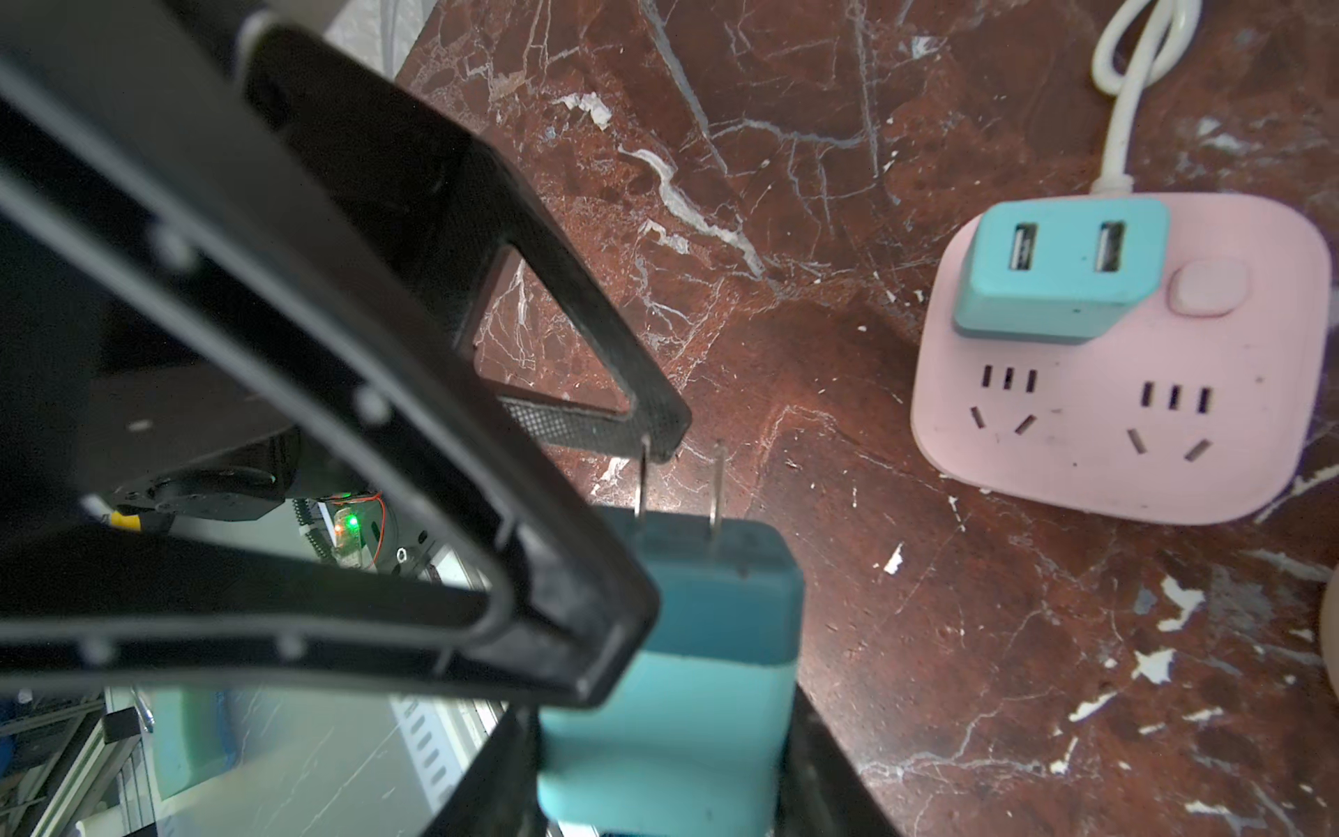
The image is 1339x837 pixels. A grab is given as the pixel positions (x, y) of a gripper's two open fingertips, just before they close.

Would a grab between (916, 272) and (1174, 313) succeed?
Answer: Yes

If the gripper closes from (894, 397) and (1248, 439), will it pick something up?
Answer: No

